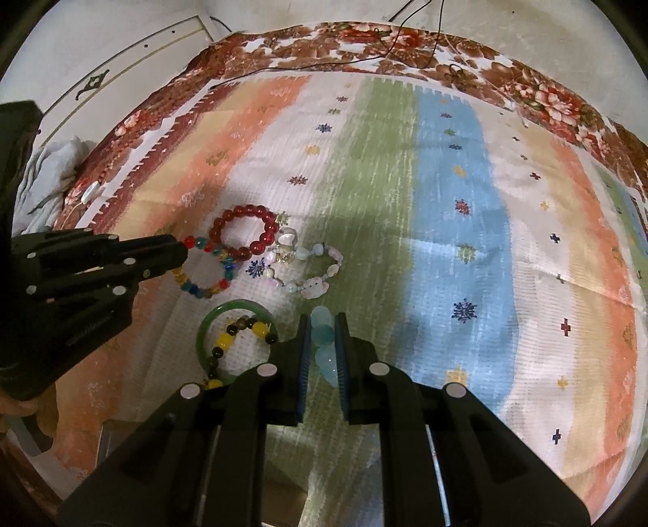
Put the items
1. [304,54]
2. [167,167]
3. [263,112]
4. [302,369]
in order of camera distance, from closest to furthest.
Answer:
[302,369] → [167,167] → [263,112] → [304,54]

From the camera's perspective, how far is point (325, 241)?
23.5 cm

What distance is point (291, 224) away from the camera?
9.77 inches

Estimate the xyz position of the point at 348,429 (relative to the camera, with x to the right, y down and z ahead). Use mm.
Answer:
(17, 123, 153)

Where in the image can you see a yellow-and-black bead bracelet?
[243, 336]

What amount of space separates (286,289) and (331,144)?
0.21m

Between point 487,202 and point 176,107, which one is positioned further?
point 176,107

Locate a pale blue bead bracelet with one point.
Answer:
(324, 336)

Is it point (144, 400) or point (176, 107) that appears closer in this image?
point (144, 400)

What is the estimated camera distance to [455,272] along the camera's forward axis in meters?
0.21

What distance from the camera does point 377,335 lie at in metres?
0.19

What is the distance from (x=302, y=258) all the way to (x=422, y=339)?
126 millimetres

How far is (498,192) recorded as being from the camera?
25.1 centimetres

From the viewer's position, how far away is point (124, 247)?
11.6cm

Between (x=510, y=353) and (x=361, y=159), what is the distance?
27.1 cm

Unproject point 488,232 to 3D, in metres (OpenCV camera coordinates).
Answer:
(0.175, -0.031, 0.222)

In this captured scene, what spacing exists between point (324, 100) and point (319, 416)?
458 mm

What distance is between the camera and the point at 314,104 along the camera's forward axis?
1.218ft

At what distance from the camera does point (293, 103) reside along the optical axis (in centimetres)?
38.0
